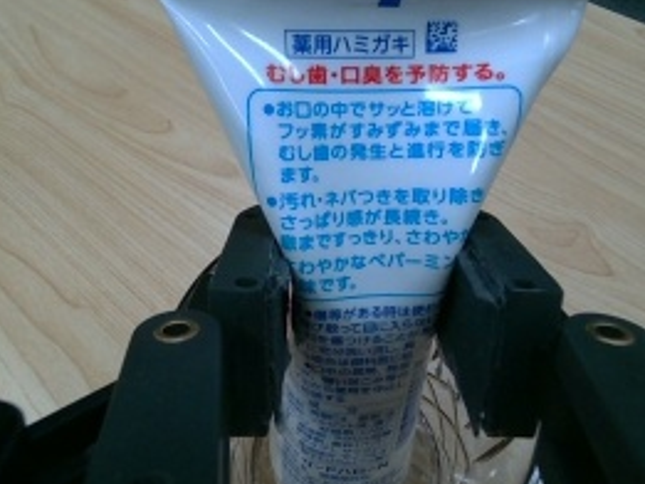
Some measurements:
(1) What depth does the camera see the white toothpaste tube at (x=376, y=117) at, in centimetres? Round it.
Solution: Approximately 8 cm.
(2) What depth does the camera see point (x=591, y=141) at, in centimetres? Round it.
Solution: Approximately 27 cm.
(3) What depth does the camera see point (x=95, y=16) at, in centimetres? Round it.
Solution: Approximately 33 cm.
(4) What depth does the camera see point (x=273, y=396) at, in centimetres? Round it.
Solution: Approximately 8 cm.
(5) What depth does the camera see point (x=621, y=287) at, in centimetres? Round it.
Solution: Approximately 22 cm.
